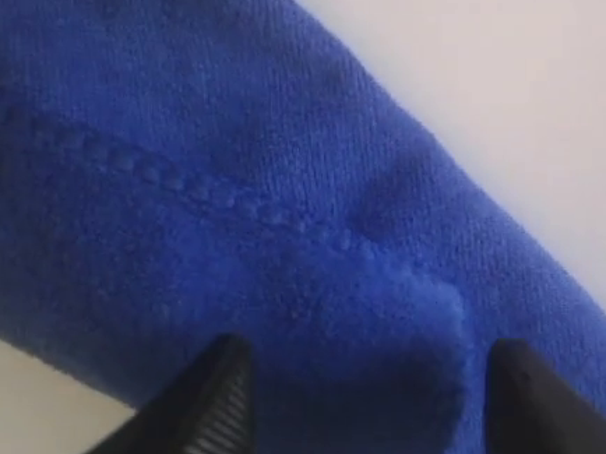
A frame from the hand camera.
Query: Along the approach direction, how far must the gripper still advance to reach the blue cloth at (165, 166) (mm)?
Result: 22 millimetres
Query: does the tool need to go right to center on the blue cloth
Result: no
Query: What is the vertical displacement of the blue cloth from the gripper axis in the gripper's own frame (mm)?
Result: up by 36 millimetres
